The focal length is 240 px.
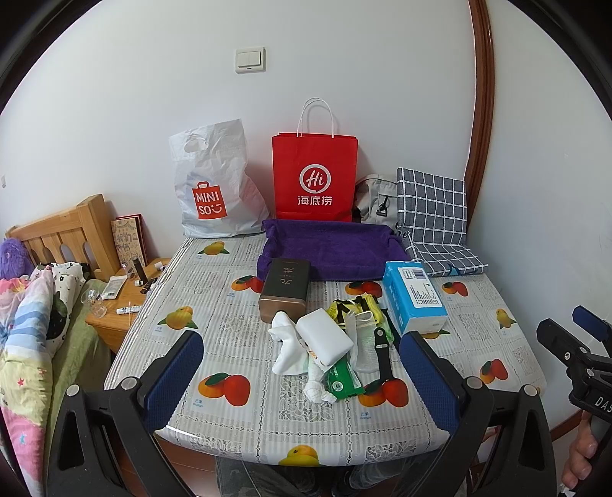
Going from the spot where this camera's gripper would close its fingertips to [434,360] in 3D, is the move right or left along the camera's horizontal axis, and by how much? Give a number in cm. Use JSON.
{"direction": "right", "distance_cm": 5.3}

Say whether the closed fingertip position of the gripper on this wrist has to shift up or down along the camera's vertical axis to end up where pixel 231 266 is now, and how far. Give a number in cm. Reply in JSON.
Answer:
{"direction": "up", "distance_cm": 3.4}

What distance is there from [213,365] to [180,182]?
0.473m

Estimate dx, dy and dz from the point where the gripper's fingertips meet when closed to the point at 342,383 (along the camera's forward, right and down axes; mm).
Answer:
(189, 60, 143)

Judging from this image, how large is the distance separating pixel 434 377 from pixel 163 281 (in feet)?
1.899

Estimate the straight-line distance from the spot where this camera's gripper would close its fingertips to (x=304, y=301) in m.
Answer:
0.258

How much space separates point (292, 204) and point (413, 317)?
45.5 cm

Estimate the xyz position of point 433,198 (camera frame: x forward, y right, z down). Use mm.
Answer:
(599, 389, -198)

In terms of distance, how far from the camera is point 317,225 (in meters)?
0.666

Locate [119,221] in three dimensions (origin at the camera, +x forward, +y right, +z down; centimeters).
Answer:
(73.2, -74.1, -17.9)

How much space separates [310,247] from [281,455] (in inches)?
19.19

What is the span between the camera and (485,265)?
53.9cm

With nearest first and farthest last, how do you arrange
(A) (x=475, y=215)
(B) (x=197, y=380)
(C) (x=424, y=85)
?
(B) (x=197, y=380) < (C) (x=424, y=85) < (A) (x=475, y=215)

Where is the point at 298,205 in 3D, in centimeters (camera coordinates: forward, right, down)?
(66.2, -1.0, -17.5)

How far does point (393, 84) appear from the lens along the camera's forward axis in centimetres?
53.7

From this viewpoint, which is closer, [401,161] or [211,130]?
[211,130]

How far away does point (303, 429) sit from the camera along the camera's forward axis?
0.881 ft

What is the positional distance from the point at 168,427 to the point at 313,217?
0.625 metres

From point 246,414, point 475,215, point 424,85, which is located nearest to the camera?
point 246,414

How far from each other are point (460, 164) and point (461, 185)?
18.0 cm

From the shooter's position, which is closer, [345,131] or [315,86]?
[315,86]

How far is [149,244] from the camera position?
2.781ft

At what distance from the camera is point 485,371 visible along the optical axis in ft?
1.037

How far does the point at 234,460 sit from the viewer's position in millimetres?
242

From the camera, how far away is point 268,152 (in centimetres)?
67.5

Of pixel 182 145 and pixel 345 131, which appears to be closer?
pixel 182 145

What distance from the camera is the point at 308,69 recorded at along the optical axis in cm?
51.6
